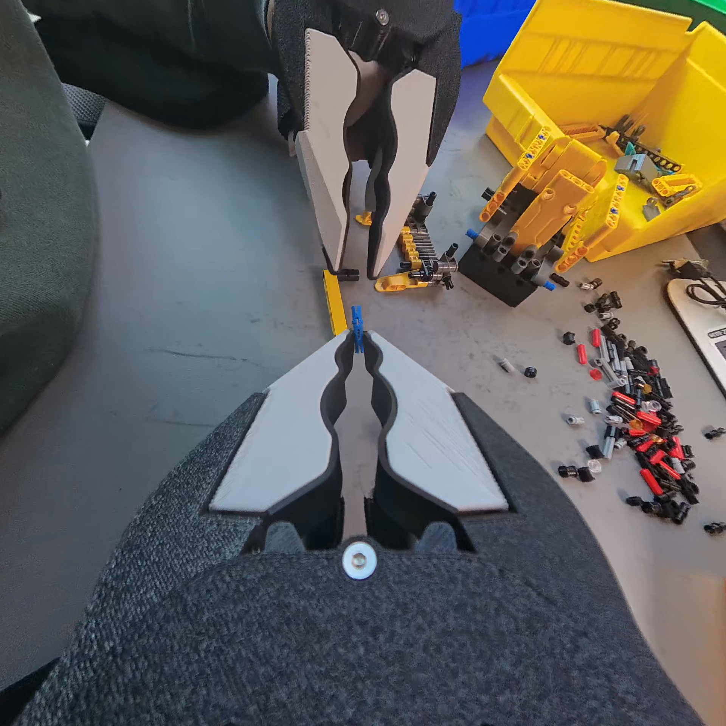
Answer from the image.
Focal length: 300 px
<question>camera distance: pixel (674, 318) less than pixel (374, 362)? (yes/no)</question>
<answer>no</answer>
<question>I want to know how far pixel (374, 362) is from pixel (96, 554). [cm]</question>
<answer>13.8 cm</answer>
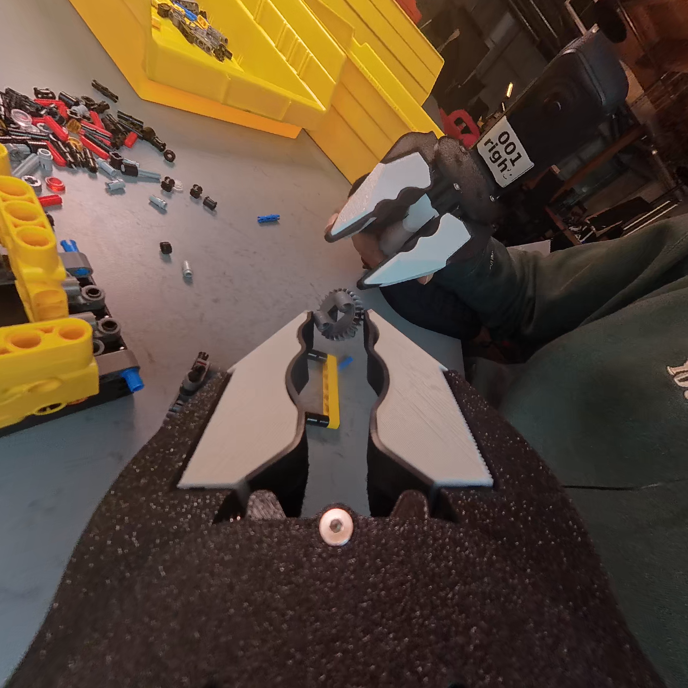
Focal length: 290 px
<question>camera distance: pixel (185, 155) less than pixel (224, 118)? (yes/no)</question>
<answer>yes</answer>
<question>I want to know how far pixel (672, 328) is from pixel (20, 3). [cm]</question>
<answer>55.3 cm</answer>
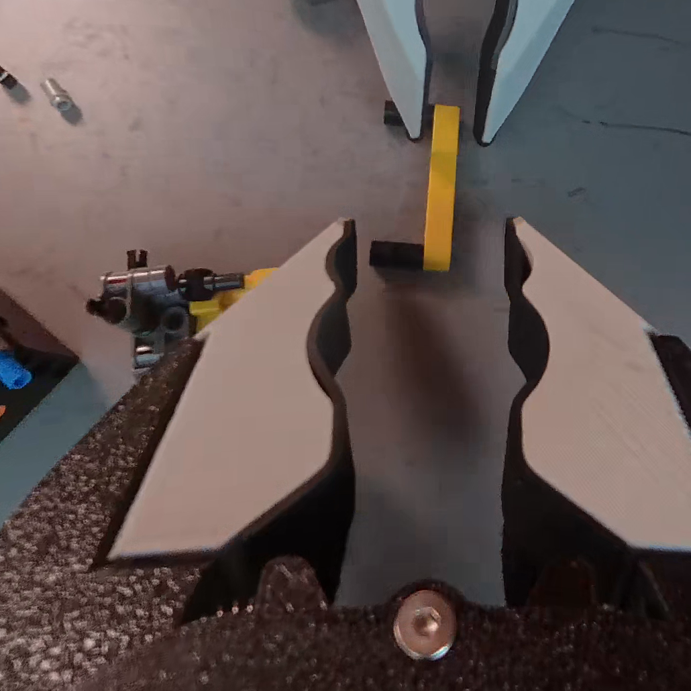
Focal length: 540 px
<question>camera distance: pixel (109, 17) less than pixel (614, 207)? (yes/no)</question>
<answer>no</answer>
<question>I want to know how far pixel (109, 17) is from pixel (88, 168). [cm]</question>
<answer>5.6 cm</answer>
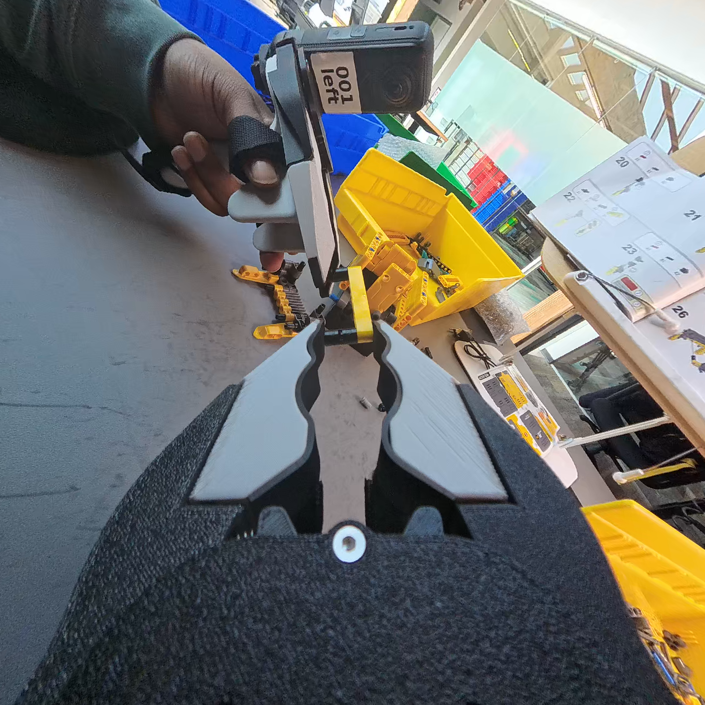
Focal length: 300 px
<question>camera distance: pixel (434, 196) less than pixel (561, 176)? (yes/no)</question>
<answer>yes</answer>
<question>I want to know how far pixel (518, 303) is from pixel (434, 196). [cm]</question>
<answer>428.1 cm</answer>
